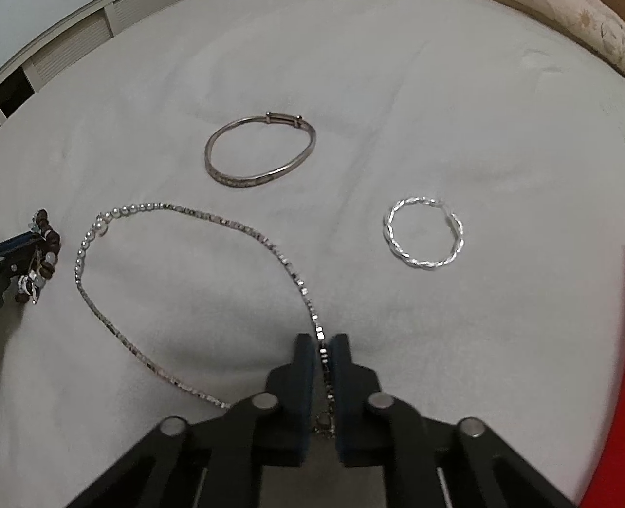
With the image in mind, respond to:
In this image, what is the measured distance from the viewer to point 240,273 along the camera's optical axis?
13.2cm

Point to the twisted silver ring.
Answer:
(423, 239)

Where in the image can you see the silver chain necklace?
[191,272]

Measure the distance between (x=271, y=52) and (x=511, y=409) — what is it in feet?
1.12

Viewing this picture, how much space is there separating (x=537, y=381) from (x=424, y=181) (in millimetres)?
119

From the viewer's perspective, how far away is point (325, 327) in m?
0.12

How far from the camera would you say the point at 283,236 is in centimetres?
14.0

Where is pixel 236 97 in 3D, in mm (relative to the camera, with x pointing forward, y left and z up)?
(209, 61, 124)

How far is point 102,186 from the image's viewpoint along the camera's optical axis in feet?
0.56

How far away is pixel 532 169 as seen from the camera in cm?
16.3

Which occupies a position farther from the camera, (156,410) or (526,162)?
(526,162)

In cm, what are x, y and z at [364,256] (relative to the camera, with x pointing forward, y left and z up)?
(13.3, -2.3, -0.1)

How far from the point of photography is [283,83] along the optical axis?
21.6 centimetres

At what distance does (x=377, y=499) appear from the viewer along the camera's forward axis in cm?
8.2

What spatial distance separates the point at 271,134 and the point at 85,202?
0.14 meters

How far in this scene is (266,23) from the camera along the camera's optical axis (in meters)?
0.32

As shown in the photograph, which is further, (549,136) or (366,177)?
(549,136)

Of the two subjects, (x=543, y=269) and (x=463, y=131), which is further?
(x=463, y=131)

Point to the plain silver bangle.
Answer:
[259,156]

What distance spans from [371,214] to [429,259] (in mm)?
36
